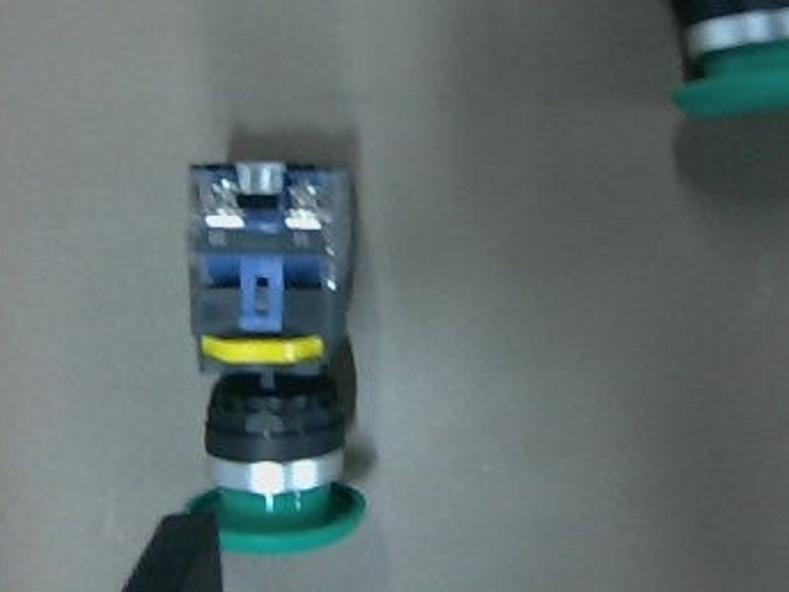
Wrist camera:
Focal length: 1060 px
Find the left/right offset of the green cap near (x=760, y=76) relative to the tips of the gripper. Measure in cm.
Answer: About 5.2 cm to the right, I think.
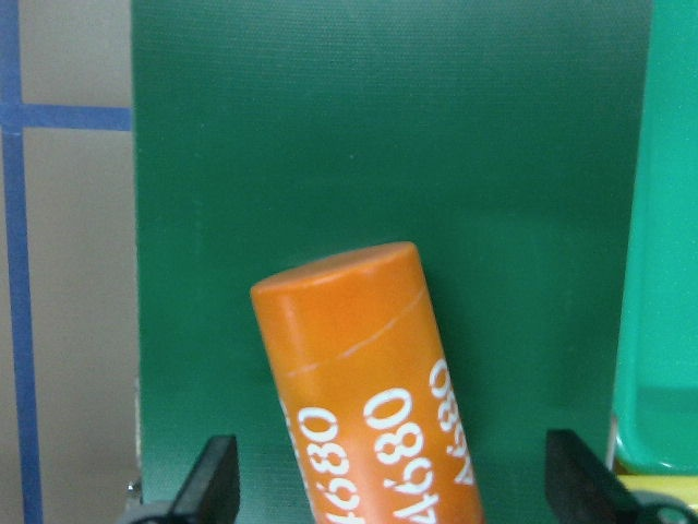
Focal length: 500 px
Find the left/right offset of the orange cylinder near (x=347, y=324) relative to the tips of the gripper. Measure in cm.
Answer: About 1.3 cm to the left, I think.
